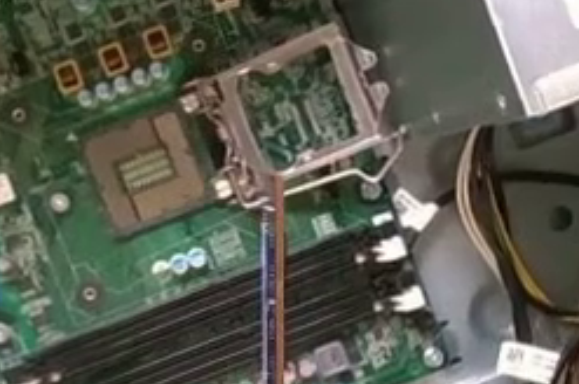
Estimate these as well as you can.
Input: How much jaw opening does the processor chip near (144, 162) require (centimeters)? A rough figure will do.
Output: 4 cm.
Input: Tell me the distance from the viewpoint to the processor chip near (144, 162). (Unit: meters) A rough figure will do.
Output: 0.36 m.
